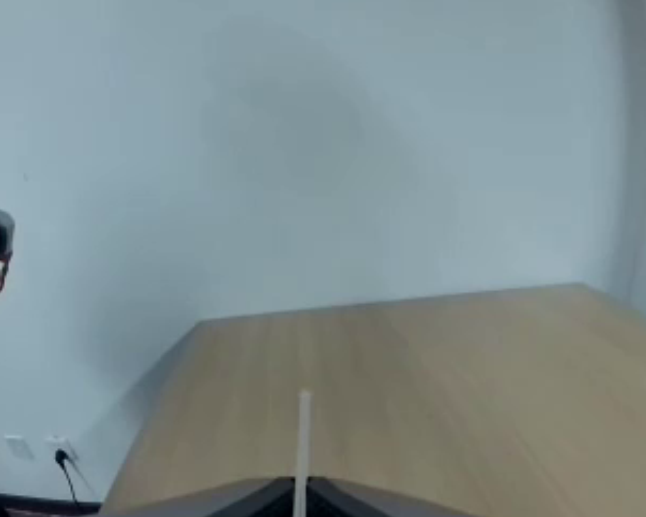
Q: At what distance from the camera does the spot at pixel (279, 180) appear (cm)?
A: Roughly 63.8 centimetres from the viewpoint.
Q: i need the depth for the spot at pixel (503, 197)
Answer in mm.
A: Its depth is about 694 millimetres.
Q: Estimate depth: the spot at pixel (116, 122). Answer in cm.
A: 57.4 centimetres or so.
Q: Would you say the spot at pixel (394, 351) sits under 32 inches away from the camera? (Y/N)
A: Y
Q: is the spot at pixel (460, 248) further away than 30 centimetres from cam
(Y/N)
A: Y
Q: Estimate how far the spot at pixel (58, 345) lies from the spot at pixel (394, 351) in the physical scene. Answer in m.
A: I'd say 0.798 metres.
